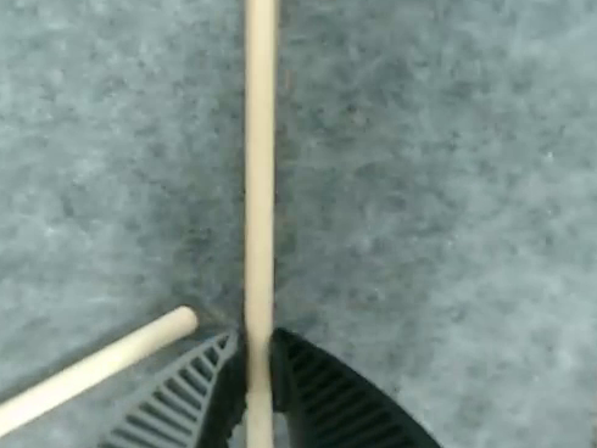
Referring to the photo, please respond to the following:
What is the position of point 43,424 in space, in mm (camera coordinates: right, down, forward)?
(-63, 50, 134)

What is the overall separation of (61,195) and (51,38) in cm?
3.4

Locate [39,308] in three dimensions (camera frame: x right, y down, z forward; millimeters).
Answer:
(-62, 20, 131)

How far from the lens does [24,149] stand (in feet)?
0.408

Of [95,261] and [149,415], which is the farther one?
[95,261]

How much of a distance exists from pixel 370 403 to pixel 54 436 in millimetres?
85

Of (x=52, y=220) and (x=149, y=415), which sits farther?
(x=52, y=220)

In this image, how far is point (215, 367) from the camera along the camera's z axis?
0.357 feet

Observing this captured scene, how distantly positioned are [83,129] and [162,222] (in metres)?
0.027

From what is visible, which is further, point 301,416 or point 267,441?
point 267,441

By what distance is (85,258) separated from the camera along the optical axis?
130mm

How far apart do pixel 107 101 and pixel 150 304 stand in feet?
0.158

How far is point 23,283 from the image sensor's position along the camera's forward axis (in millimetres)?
129

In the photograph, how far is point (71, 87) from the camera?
123 millimetres

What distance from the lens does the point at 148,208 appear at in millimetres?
129

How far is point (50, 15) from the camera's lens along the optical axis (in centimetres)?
12.0

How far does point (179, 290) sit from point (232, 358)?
2.9 cm

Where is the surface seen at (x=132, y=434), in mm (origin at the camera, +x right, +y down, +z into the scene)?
(-27, 34, 89)

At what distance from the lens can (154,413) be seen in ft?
0.307

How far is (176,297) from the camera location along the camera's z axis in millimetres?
133
